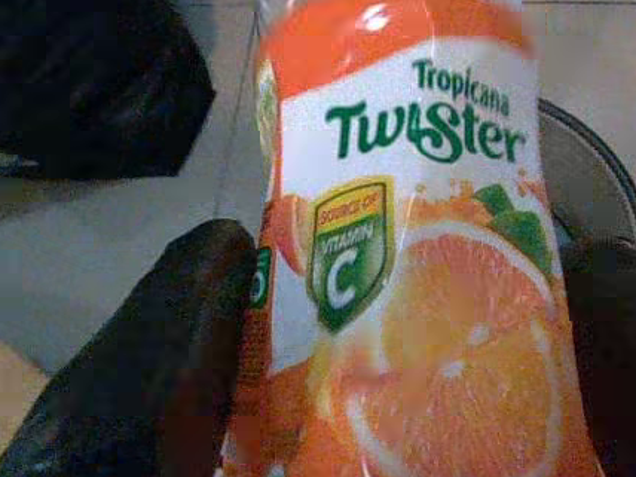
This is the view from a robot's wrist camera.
Operator: depth from camera for the bottle at column 400, row 216
Use centimeters.
Robot: 8.0 cm
Operator: Is pixel column 398, row 278 nearer the camera than pixel column 42, row 205, or is it the reverse?
Robot: Pixel column 398, row 278
Operator: What's the z-distance of pixel column 528, row 342 from the camera in centimeters?
Robot: 7.6 cm
Operator: Could you check which is nearer to the camera, pixel column 577, row 30 or pixel column 525, row 220?
Robot: Pixel column 525, row 220
Operator: How far back from the lens is pixel column 297, row 199 in centimeters?
Robot: 9.1 cm
Operator: Along the viewing direction, how far away is pixel column 381, row 153 in centimeters?
Robot: 8.5 cm
